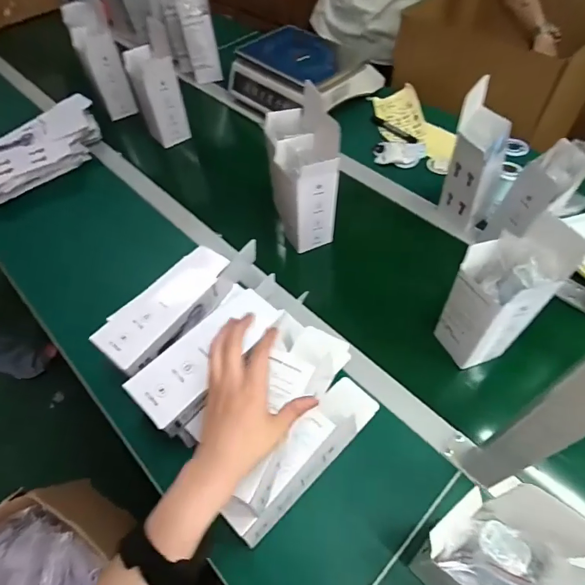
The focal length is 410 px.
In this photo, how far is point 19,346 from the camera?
140.9cm

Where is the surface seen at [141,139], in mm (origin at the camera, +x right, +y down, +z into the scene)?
(-397, -403, 1075)

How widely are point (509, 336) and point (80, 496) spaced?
1.002 metres

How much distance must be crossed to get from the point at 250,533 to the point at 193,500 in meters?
0.179

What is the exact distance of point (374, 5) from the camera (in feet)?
3.370

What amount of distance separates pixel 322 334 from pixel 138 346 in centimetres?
25.3

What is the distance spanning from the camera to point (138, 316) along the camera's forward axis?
53.4cm

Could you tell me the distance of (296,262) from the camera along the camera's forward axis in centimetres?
86.5

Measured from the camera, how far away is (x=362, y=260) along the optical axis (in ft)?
2.735

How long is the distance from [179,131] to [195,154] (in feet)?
0.361

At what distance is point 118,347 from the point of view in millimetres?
504

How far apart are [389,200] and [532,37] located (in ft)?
1.502

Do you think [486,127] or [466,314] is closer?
[466,314]

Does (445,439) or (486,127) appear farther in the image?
(486,127)

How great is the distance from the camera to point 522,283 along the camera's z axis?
495 millimetres

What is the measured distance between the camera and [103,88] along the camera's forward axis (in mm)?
976

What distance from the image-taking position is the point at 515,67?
0.881 meters

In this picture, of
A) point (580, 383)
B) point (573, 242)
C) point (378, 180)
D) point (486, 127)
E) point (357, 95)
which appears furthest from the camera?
point (357, 95)

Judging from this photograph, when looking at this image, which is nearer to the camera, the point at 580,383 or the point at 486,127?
the point at 580,383

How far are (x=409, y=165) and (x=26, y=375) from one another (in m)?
1.405

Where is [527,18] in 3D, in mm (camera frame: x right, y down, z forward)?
(482, -562, 836)

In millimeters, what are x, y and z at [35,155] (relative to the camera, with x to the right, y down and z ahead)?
(-551, -293, 876)

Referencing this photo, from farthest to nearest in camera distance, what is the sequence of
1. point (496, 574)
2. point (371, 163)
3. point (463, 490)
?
point (371, 163)
point (463, 490)
point (496, 574)
